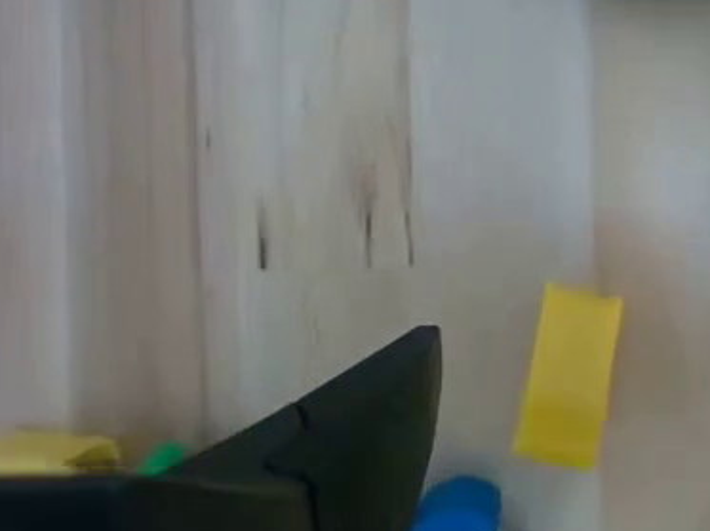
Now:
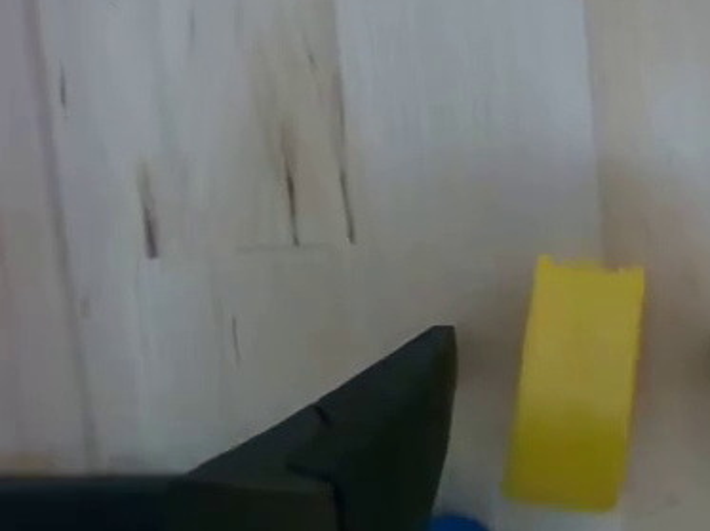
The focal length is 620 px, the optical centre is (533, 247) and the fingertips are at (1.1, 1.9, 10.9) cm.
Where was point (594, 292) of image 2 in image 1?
[586, 312]
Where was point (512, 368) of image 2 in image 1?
[525, 364]
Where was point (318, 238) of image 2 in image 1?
[386, 261]
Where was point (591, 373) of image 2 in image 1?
[580, 371]
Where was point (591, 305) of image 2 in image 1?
[583, 321]
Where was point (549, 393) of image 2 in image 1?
[549, 383]
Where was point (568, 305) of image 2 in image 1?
[566, 317]
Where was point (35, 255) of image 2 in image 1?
[176, 261]
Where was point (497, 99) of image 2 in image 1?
[522, 167]
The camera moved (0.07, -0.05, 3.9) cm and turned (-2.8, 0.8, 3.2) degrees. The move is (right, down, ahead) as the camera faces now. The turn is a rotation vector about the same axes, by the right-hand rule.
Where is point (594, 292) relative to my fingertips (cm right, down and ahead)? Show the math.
Match in image 1: (586, 312)
Lens distortion: small
Corrected for the turn = (586, 312) rotated by (2.8, -0.8, -3.2) degrees = (580, 279)
Shift in x = 580 − 594 = -14 px
Pixels from centre = 580 − 533 = 47 px
Depth = (focal length × move right − pixels from centre × move ahead) / shift = (620 × 0.07 − 47 × 3.9) / (-14) = (43.4 − 183.3) / (-14) = -139.9 / (-14) = 10.0 cm
Right of the camera = (x − centre x) × depth / focal length = (594 − 533) × 10.0 / 620 = 1.0 cm
Down from the camera = (y − centre y) × depth / focal length = (292 − 247) × 10.0 / 620 = 0.7 cm
From the fingertips = (right, down, depth) − fingertips = (1.0, 0.7, 10.0) − (1.1, 1.9, 10.9) = (-0.1, -1.2, -0.9) cm
Would closing now pinch that exact spot? maybe
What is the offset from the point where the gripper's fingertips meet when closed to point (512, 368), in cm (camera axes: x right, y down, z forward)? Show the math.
Match in image 1: (525, 364)
Lens distortion: small
Corrected for the turn = (525, 364) rotated by (2.8, -0.8, -3.2) degrees = (522, 333)
Shift in y = 333 − 368 = -35 px
Pixels from centre = 333 − 247 = 86 px
Depth = (focal length × move down − pixels from centre × move ahead) / shift = (620 × (-0.05) − 86 × 3.9) / (-35) = (-31 − 335.4) / (-35) = -366.4 / (-35) = 10.5 cm
Right of the camera = (x − centre x) × depth / focal length = (512 − 533) × 10.5 / 620 = -0.4 cm
Down from the camera = (y − centre y) × depth / focal length = (368 − 247) × 10.5 / 620 = 2.0 cm
From the fingertips = (right, down, depth) − fingertips = (-0.4, 2.0, 10.5) − (1.1, 1.9, 10.9) = (-1.5, 0.1, -0.4) cm
Would closing now pinch that exact spot? yes
